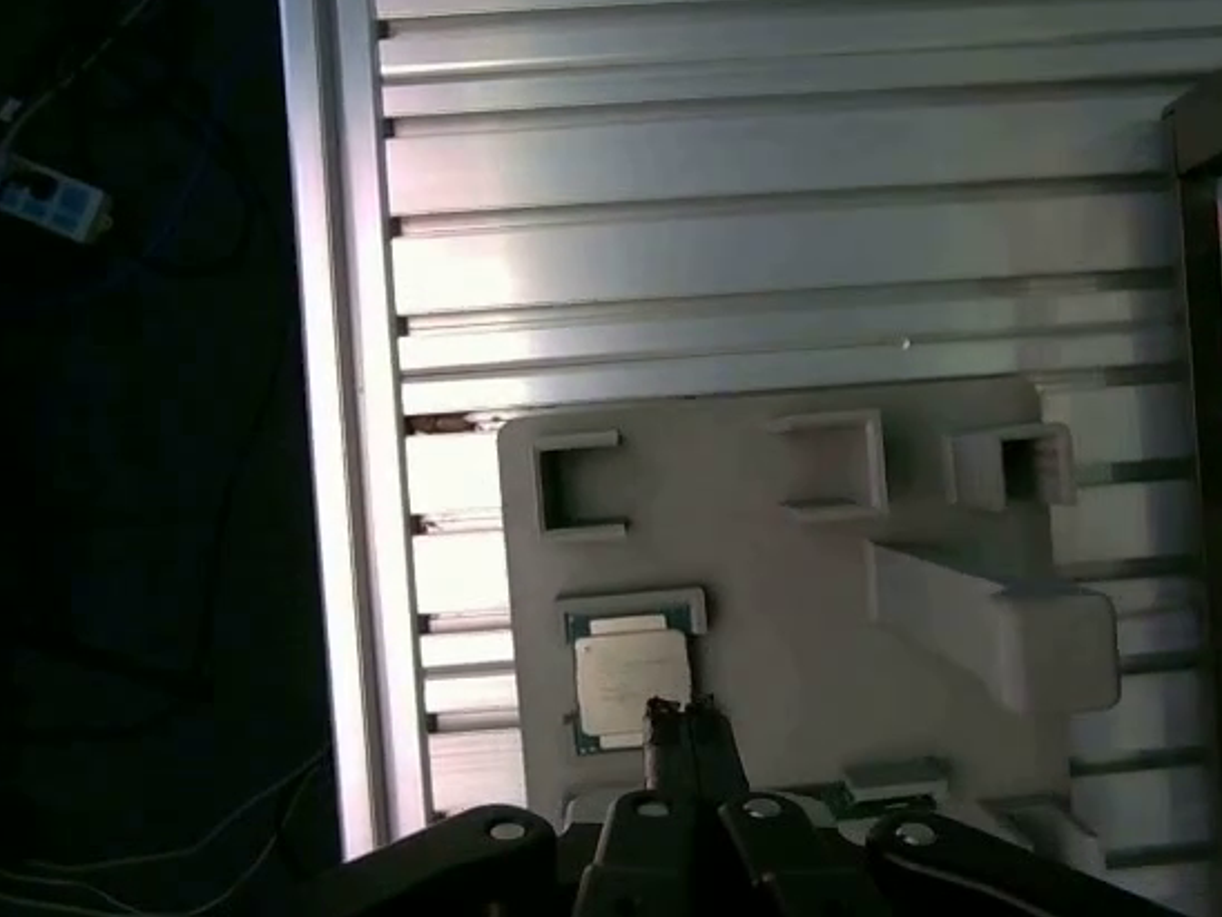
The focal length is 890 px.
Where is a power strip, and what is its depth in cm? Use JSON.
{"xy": [30, 190], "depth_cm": 115.1}
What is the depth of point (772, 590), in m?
0.350
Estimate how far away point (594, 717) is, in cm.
33.3
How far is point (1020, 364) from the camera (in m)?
0.359
